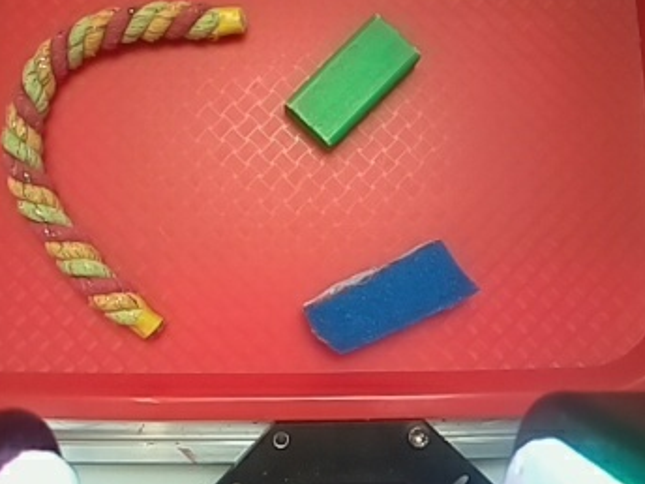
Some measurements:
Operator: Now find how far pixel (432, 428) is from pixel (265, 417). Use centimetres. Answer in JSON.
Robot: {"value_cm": 7.3}
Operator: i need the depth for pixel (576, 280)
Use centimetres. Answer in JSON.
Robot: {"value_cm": 30.3}
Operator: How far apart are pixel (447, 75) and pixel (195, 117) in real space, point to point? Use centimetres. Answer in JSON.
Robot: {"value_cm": 12.3}
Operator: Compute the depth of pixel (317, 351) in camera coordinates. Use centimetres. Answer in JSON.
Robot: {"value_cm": 29.0}
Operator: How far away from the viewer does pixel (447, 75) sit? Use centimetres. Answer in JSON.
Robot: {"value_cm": 30.4}
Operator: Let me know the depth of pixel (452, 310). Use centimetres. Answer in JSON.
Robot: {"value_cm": 29.6}
